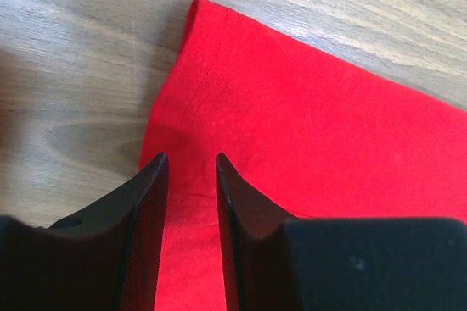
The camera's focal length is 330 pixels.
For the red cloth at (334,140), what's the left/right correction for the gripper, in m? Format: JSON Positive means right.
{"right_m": 0.082}

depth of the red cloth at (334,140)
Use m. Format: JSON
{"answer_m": 0.192}

